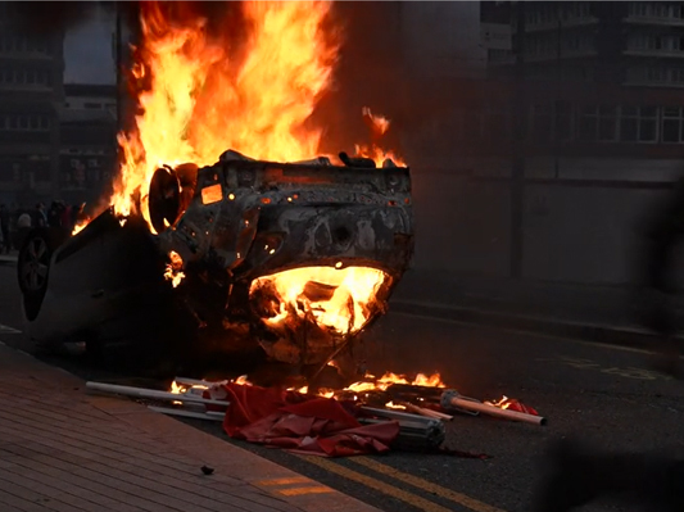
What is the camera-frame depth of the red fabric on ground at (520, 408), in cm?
857.8
